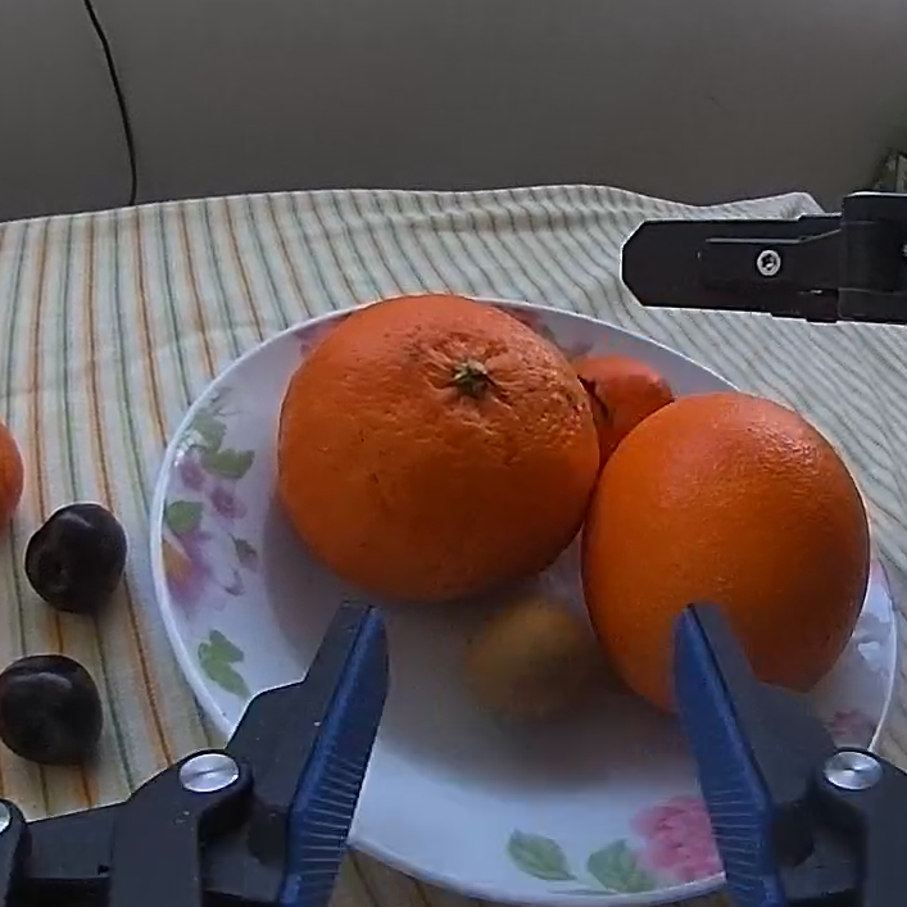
[request] Determine the physical width of the small brown round fruit at (535,657). Use centimeters. Roughly is fine. Just the number.
[reply] 3
[request] depth from camera for the flowered white plate
Use centimeters. Roughly is fine. Just the number.
[reply] 14
[request] How far is the small brown round fruit at (535,657) from where the picture was taken, in centimeters? Roughly is fine. Just the number.
[reply] 15
